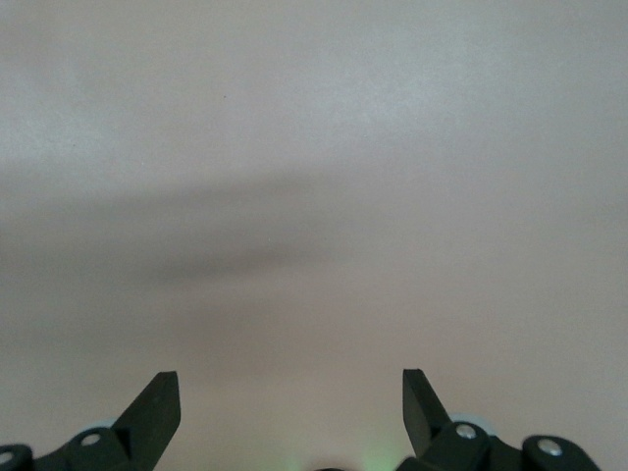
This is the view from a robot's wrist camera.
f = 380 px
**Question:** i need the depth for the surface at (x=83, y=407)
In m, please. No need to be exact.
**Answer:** About 0.68 metres

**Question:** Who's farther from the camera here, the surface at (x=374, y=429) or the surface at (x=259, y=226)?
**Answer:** The surface at (x=374, y=429)

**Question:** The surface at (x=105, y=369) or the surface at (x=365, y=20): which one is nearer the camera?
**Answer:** The surface at (x=365, y=20)

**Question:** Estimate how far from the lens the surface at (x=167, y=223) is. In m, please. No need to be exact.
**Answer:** About 0.59 metres

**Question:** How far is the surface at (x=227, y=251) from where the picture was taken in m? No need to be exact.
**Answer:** About 0.60 metres

